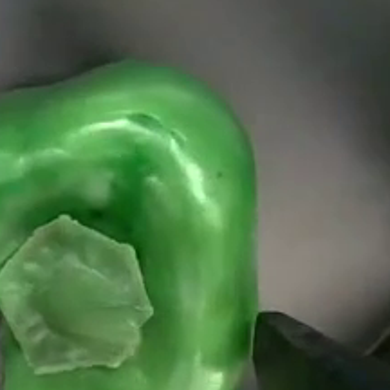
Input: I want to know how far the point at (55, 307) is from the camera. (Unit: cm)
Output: Depth: 10.1 cm.
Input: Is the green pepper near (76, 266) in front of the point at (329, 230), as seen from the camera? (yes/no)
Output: Yes.
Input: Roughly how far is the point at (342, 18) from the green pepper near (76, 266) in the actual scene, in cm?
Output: 11.8 cm
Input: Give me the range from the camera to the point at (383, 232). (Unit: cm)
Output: Its depth is about 20.6 cm.
